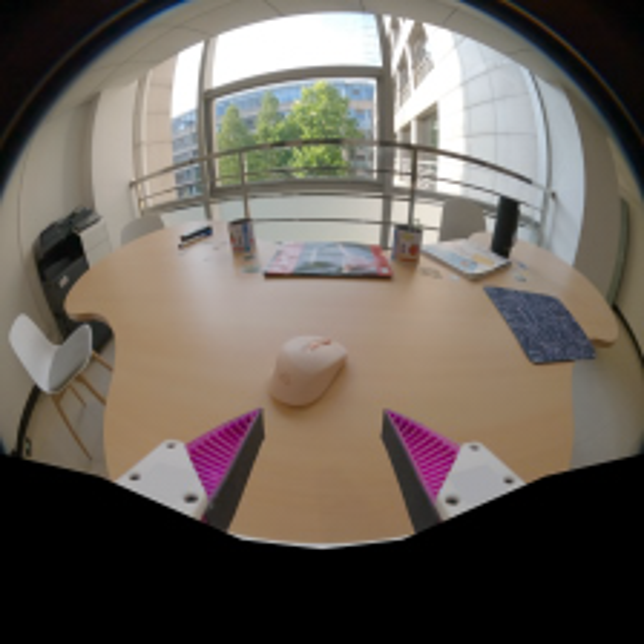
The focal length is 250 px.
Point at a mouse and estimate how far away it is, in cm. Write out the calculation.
Position in the image: (306, 366)
Opposite edges: (276, 360), (331, 378)
Size in pixels = sqrt((331 - 276)^2 + (378 - 360)^2) = 58 px
Actual size: about 6.6 cm
Depth = focal length * actual size / size in pixels = 250 * 6.6 / 58 = 28.4 cm
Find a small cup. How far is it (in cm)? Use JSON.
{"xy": [406, 240], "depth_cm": 54.1}
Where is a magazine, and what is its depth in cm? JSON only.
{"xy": [294, 257], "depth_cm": 60.2}
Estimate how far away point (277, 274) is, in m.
0.53
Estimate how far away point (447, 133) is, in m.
1.50
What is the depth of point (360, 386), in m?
0.30
